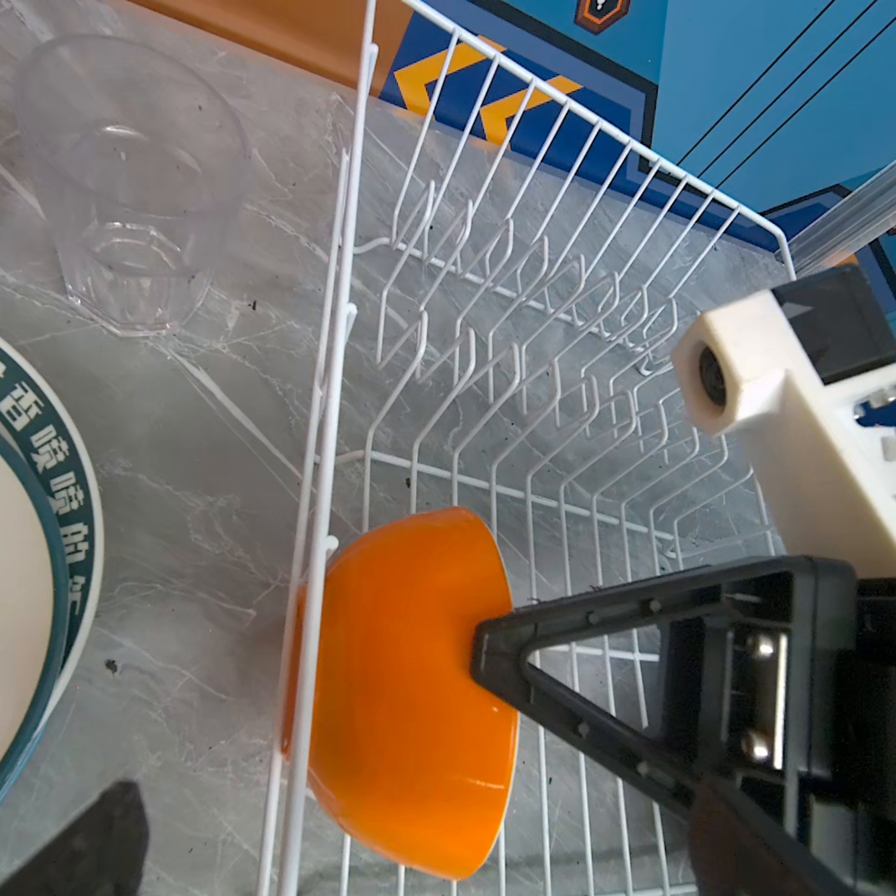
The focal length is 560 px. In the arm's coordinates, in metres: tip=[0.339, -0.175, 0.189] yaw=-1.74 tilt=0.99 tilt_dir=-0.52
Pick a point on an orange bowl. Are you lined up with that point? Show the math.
Orange bowl: at (412, 743)
Spot straight below the gripper: (221, 792)
Gap right in the picture ≈ 0.028 m
Gap up in the picture ≈ 0.013 m
Picture right, in the arm's axes = (cos(yaw), sin(yaw)) = (cos(-1.74), sin(-1.74)) = (-0.168, -0.986)
Picture up, in the arm's axes = (-sin(yaw), cos(yaw)) = (0.986, -0.168)
Move = gap right * picture right + gap up * picture up = 0.028 * (-0.168, -0.986) + 0.013 * (0.986, -0.168) = (0.008, -0.030) m
Goal = tip + move = (0.339, -0.175) + (0.008, -0.030) = (0.347, -0.205) m
Length of the move = sqrt(0.008^2 + (-0.030)^2) = 0.031 m
Lined up (within 0.02 m)? 0.031 >= 0.02, so no
